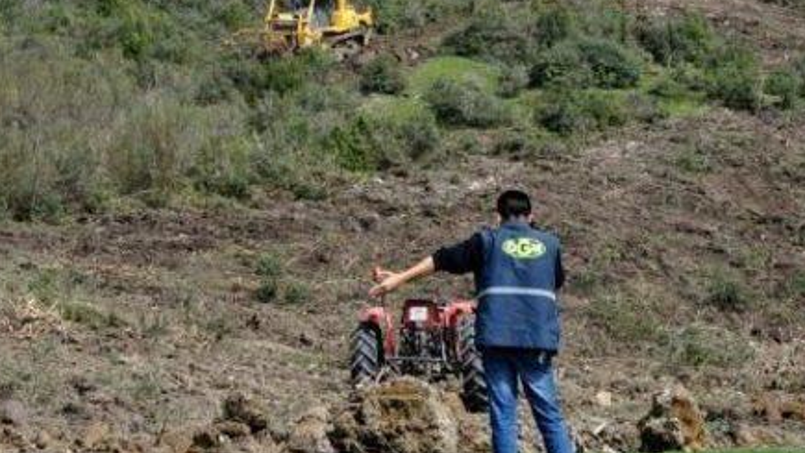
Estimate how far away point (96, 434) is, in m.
13.34
